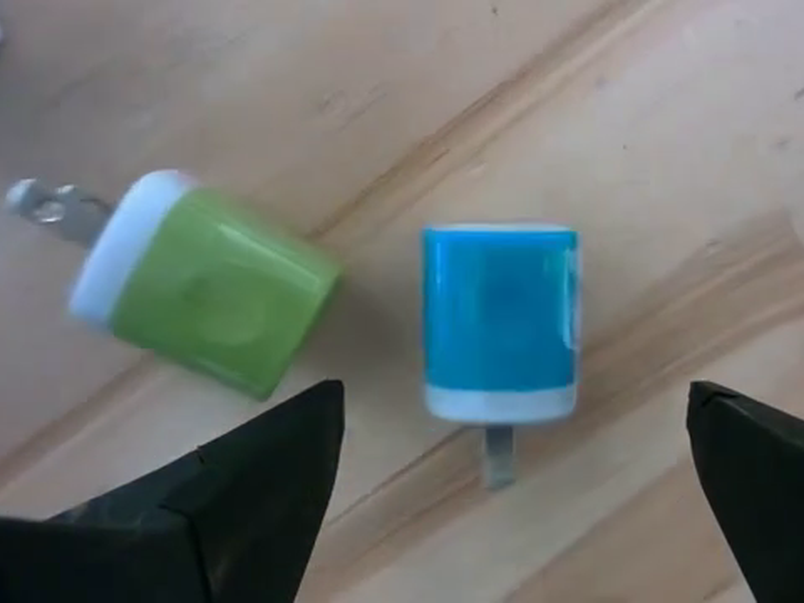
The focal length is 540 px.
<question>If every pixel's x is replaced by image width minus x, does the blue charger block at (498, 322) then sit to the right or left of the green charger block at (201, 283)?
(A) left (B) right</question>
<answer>A</answer>
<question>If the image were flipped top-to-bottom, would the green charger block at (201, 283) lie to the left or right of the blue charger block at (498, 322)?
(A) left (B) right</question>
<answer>A</answer>
